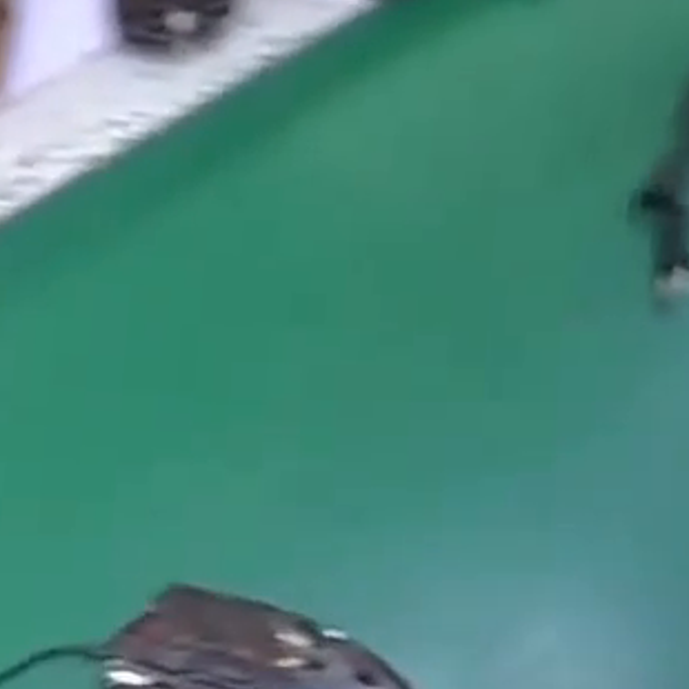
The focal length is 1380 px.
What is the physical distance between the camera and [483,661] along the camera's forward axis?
0.505 metres

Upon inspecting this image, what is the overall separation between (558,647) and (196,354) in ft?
0.593

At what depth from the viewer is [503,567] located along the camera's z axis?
1.684ft

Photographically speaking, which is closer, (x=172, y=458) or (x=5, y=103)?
(x=172, y=458)

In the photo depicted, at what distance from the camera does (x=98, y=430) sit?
0.551 metres

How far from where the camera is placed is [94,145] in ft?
1.973

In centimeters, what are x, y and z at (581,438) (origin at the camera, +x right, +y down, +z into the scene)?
(9.1, 3.6, 54.0)

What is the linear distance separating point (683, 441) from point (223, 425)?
0.184 meters

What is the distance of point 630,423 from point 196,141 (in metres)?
0.220

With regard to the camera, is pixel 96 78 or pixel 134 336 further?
pixel 96 78

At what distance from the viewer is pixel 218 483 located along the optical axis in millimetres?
546

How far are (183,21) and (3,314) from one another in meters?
0.171

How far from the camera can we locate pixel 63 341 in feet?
1.831

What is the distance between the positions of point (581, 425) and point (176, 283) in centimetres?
17.2

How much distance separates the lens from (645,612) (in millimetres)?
510

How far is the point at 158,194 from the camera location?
58.4 cm

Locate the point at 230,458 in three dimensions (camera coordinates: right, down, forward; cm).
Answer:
(-4.6, 4.5, 54.8)

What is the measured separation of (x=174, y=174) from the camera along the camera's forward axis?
0.590m

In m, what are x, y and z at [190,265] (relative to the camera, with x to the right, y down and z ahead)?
(-0.064, -0.033, 0.569)

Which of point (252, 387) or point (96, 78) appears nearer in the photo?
point (252, 387)

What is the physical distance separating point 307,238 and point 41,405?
128mm
